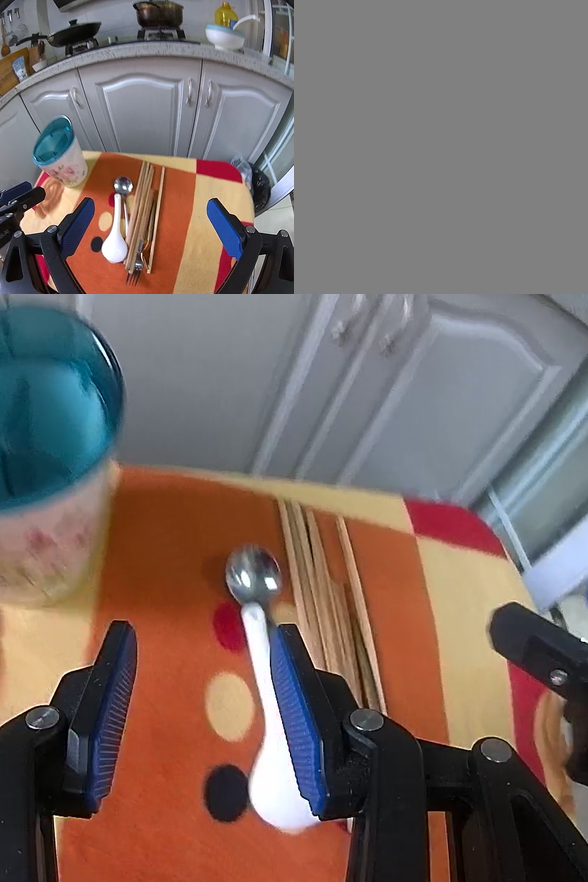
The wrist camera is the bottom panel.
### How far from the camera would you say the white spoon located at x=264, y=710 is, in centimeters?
Looks like 26.9 centimeters.

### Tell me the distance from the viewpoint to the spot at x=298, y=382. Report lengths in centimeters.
It's roughly 55.5 centimeters from the lens.

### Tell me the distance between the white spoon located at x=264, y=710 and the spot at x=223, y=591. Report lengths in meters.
That's roughly 0.085 meters.

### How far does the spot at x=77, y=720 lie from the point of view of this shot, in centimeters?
Maybe 7.7 centimeters.

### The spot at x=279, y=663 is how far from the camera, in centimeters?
That's 11.3 centimeters.

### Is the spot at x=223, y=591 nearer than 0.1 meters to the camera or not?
No

